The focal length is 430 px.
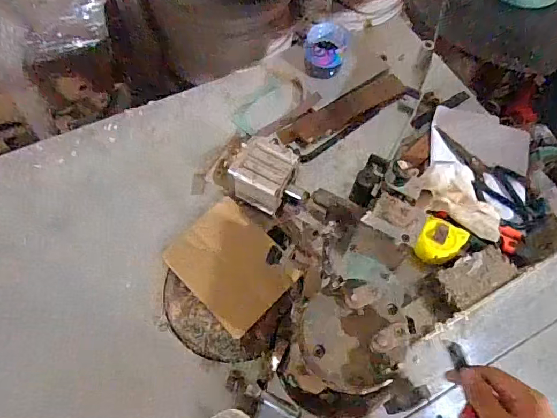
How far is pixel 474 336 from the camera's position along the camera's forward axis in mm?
604

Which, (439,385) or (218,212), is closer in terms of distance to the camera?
(439,385)

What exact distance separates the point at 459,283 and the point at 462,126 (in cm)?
31.6

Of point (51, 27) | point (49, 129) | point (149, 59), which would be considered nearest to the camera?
point (51, 27)

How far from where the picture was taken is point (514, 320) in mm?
605

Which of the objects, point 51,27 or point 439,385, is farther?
point 51,27

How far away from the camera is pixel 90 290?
0.598 meters

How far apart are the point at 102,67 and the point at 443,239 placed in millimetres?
1259

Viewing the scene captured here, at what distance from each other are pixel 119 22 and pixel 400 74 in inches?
40.09

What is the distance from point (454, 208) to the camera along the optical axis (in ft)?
2.137

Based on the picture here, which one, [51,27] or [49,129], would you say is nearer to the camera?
[51,27]

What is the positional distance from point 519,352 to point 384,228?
266 millimetres

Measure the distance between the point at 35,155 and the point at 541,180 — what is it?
853 mm

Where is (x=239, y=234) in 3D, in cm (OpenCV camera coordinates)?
(-5.8, 3.8, 64.6)

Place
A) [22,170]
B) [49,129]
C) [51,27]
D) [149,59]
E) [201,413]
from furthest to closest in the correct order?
[149,59] > [49,129] > [51,27] > [22,170] > [201,413]

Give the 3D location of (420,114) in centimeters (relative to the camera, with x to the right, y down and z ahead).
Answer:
(25.4, -17.0, 77.1)

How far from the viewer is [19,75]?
1.204 meters

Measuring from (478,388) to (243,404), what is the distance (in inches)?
10.85

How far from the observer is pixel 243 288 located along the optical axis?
617mm

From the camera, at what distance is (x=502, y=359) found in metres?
0.600

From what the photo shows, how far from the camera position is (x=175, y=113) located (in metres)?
0.747

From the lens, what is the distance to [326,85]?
0.769 metres

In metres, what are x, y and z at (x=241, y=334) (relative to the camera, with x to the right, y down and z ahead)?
(-0.051, 0.173, 0.592)
